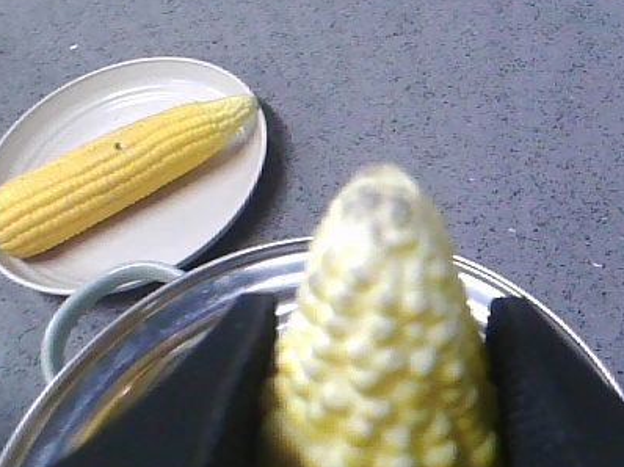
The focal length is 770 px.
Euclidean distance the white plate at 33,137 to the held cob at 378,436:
53.2 centimetres
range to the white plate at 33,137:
57.2 centimetres
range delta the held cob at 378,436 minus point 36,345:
-40.4 centimetres
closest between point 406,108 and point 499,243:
point 499,243
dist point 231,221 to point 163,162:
6.1 centimetres
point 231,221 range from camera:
48.2 centimetres
